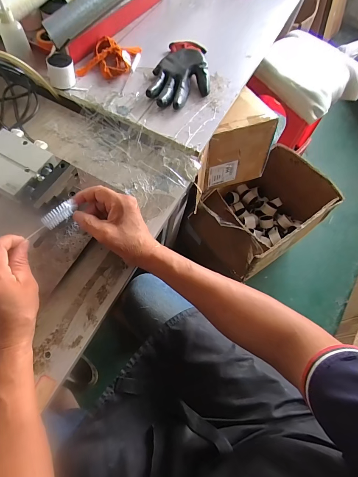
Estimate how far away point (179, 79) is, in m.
0.553
